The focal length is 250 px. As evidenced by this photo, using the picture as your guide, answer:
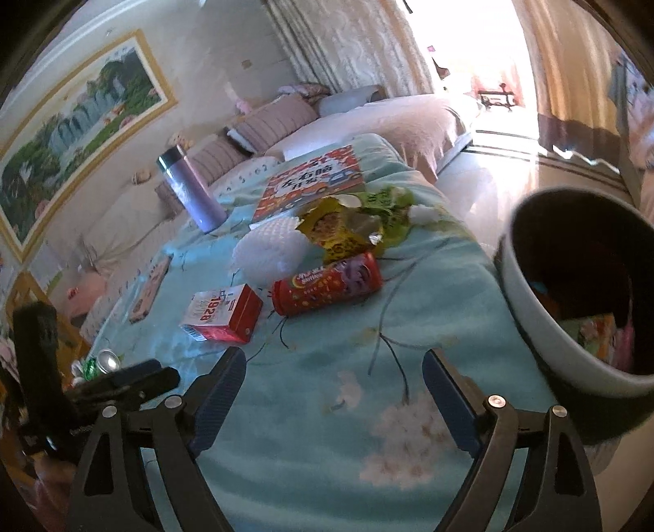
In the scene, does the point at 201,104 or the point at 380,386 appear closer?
the point at 380,386

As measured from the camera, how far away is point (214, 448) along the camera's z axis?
149mm

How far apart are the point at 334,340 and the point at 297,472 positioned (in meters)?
0.100

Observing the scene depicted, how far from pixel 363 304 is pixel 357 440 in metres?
0.104

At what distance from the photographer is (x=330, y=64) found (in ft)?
5.515

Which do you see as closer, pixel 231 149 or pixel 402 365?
pixel 402 365

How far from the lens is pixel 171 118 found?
1.472 m

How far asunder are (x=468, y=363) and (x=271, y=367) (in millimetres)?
145

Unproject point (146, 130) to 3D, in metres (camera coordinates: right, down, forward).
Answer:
(-1.532, -1.240, 1.366)

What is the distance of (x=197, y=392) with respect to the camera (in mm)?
74

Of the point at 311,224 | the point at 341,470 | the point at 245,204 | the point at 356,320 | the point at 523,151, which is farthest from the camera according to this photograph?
the point at 523,151

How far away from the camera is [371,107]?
4.496ft

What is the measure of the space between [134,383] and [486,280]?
0.255m

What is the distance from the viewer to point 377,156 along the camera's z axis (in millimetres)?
387

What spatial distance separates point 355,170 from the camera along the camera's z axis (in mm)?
318

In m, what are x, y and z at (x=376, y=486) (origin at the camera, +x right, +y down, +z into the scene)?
(0.024, 0.111, 0.101)

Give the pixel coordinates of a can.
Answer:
(107,360)

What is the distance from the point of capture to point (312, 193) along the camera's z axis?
0.311m
